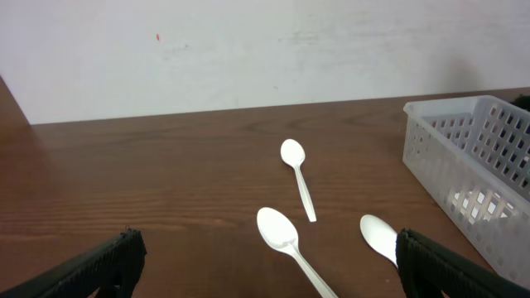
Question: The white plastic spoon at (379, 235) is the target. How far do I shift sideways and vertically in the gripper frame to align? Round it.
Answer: Right 0.12 m; down 0.14 m

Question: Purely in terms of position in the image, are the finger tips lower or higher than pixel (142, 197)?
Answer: Lower

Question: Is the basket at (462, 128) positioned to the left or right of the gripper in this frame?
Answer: Right

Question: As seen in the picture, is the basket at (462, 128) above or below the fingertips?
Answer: Above

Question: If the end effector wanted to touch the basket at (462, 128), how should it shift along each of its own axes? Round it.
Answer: Right 0.28 m; down 0.07 m; forward 0.29 m

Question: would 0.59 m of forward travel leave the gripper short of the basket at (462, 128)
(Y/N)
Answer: N

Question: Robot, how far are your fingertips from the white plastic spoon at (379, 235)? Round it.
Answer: 0.24 m

